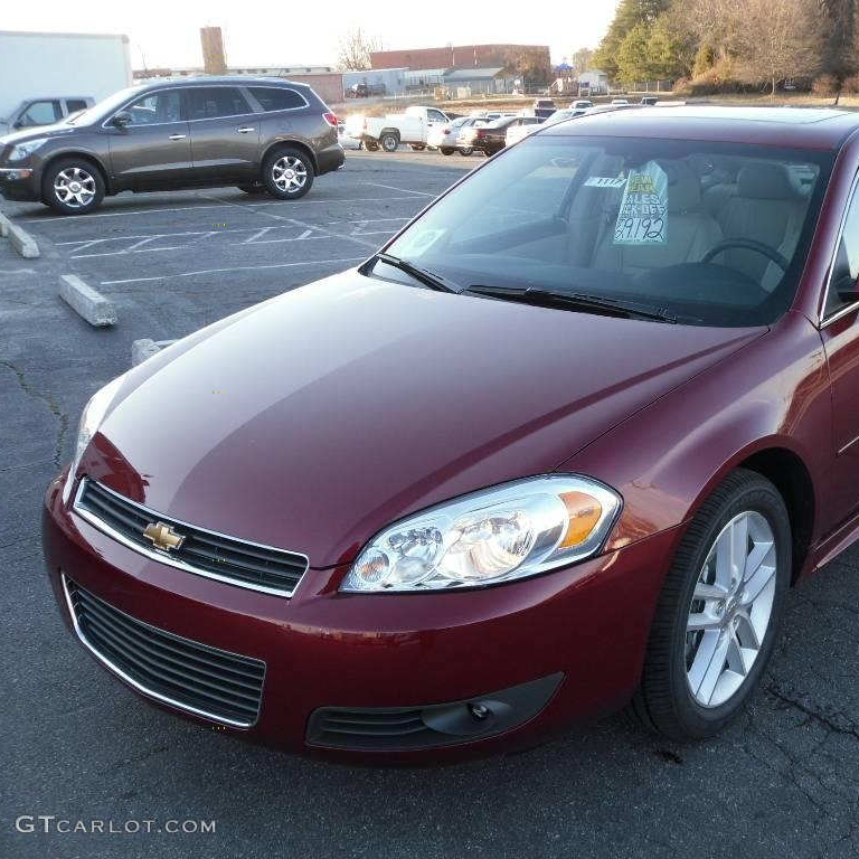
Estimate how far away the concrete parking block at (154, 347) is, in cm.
577.7
